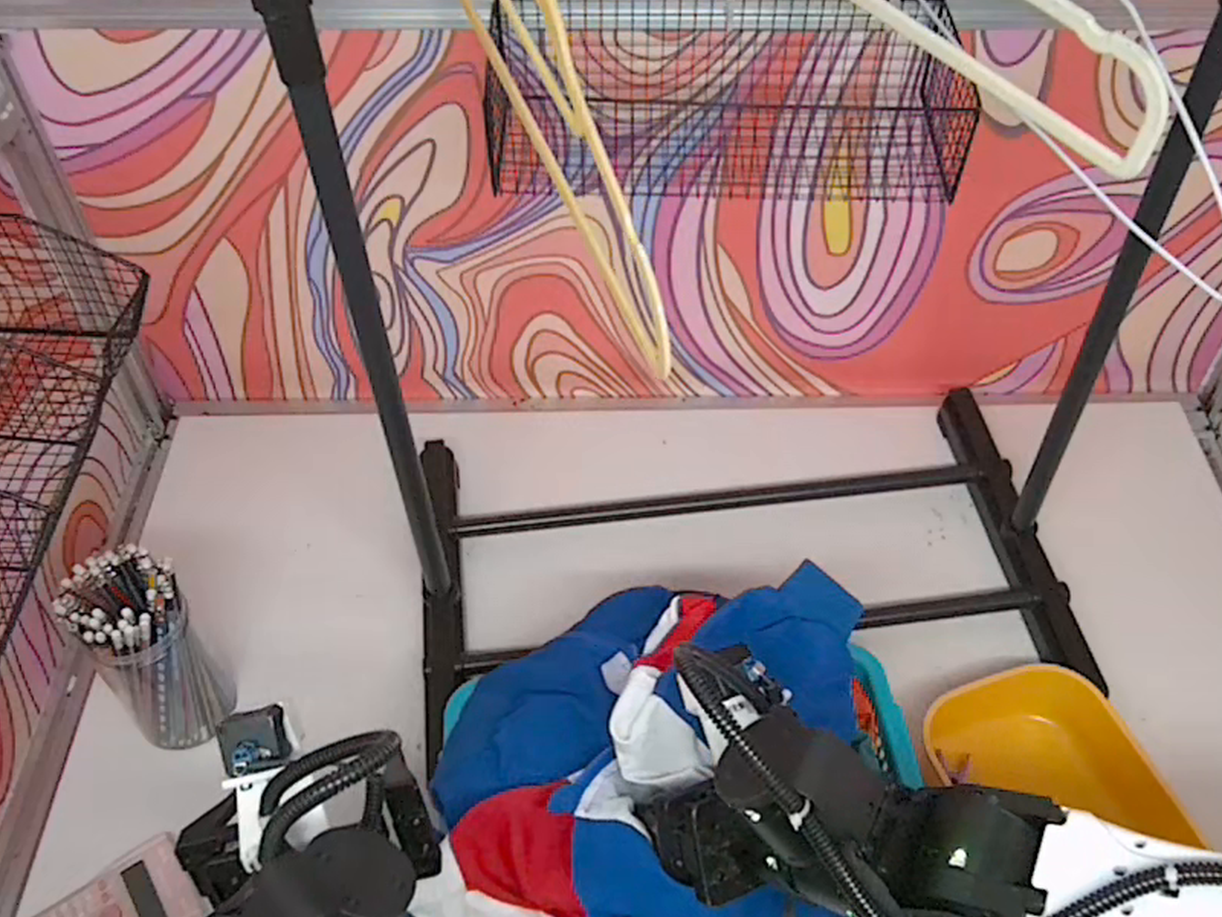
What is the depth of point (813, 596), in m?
0.838
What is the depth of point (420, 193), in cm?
106.7
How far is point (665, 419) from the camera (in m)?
1.246
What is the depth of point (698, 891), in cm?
67.0
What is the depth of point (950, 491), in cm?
114.0
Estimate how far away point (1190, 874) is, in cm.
50.1
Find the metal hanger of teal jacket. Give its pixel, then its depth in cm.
(973, 74), 64.6 cm
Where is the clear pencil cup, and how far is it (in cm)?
(126, 609), 83.5 cm
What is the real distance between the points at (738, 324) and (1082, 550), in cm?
41.7
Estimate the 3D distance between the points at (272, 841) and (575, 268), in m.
0.680
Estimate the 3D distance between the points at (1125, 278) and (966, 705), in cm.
35.8
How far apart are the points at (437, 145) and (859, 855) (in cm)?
75.7
